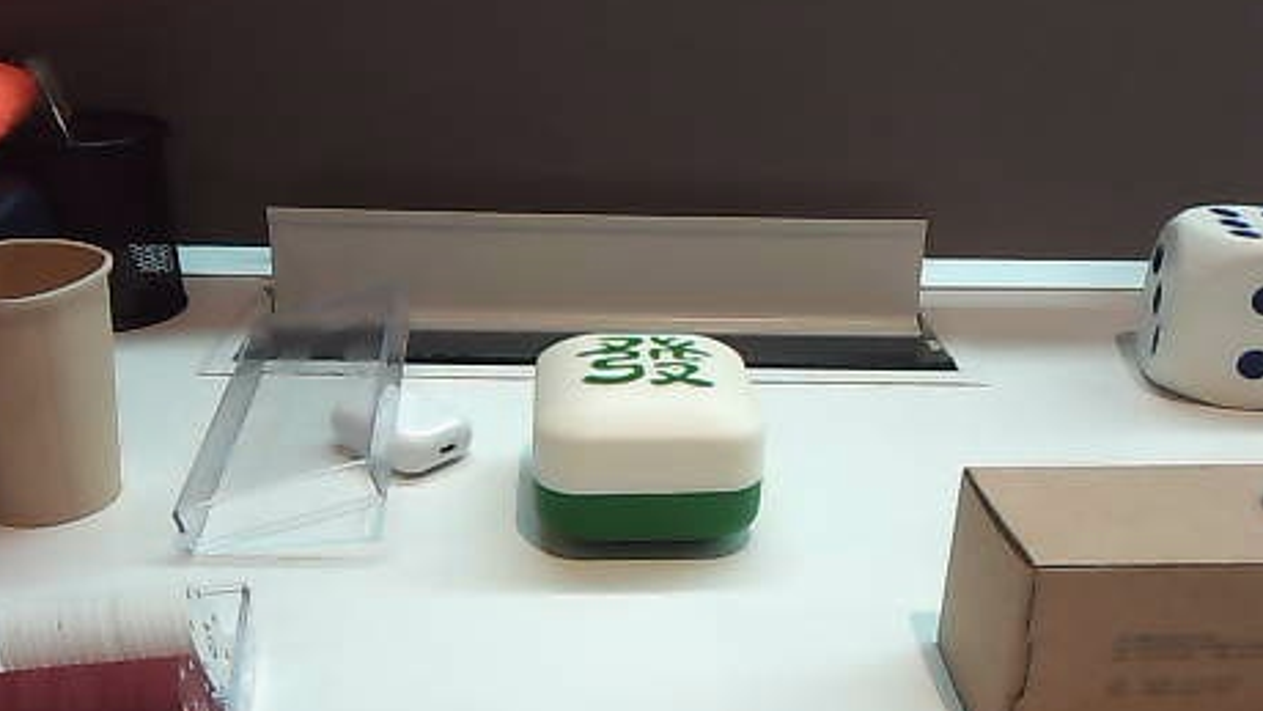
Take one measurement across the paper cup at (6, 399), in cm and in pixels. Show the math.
Physical span ≈ 10.8 cm
Opposite edges: (0, 243), (11, 526)
Apparent span = √((11 − 0)² + (526 − 243)²) = 283 px
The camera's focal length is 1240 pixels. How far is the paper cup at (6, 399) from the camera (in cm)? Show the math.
Depth = focal length × physical span ÷ apparent span = 1240 × 10.8 ÷ 283 = 47.3 cm
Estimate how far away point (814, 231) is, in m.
0.70
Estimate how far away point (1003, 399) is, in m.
0.62
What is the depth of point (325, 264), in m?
0.71
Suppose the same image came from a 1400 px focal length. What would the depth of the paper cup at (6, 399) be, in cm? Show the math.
Depth = focal length × physical span ÷ apparent span = 1400 × 10.8 ÷ 283 = 53.4 cm
